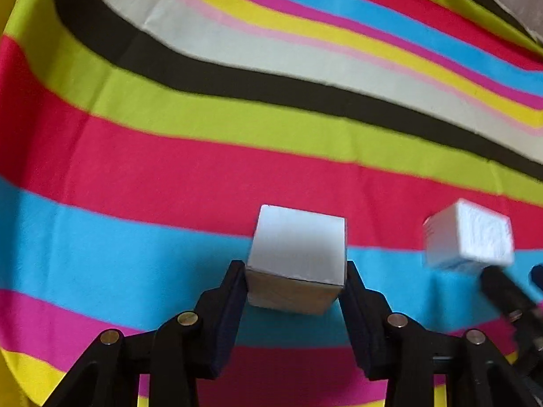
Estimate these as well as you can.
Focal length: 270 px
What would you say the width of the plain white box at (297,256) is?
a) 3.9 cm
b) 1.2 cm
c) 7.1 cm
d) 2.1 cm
a
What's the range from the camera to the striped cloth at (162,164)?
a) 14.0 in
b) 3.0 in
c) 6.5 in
c
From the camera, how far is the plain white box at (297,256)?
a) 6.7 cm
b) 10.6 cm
b
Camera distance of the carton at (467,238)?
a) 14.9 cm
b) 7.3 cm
a
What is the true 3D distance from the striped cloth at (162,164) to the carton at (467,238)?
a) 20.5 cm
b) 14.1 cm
a
